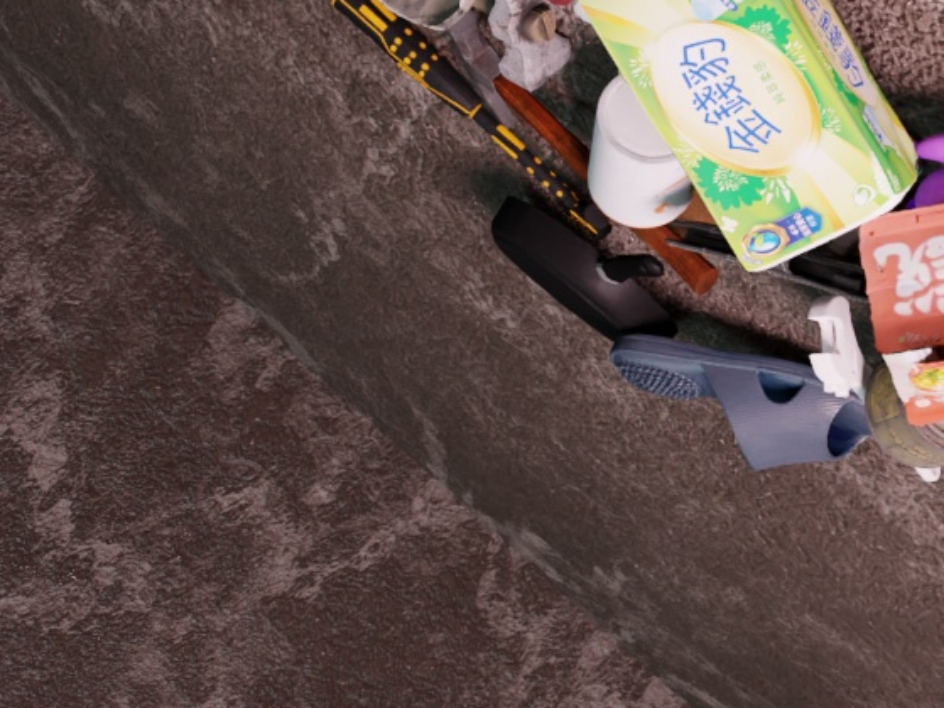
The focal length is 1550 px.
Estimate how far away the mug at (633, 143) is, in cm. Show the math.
Endpoints: (601, 94), (680, 217)
Real size ~ 10.7 cm
Size in pixels = sqrt((680 - 601)**2 + (217 - 94)**2) = 146 px
Depth = focal length * real size / size in pixels = 1550 * 10.7 / 146 = 113.6 cm
